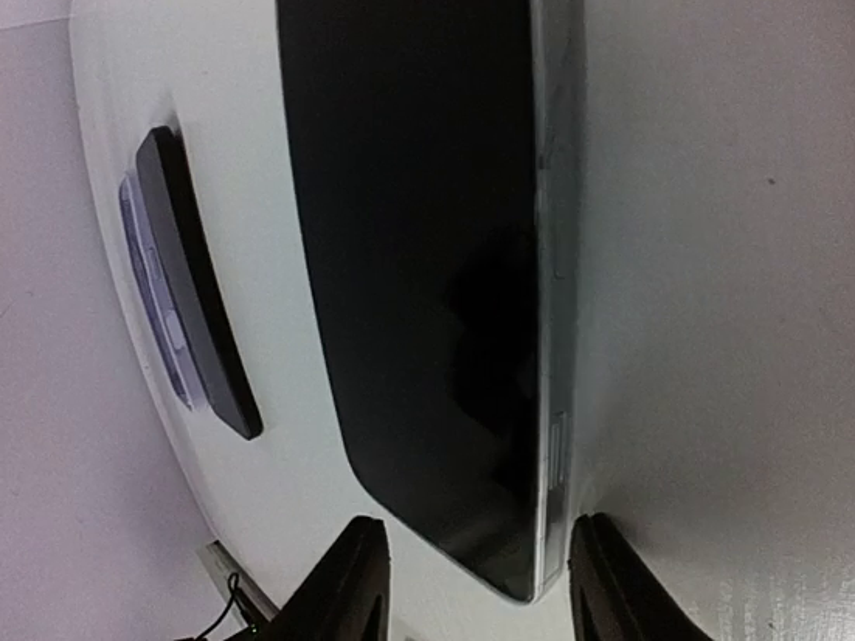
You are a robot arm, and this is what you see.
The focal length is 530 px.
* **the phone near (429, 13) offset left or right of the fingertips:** Left 8 millimetres.
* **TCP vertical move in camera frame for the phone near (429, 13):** Up.
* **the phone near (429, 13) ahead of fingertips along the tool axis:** 24 millimetres.
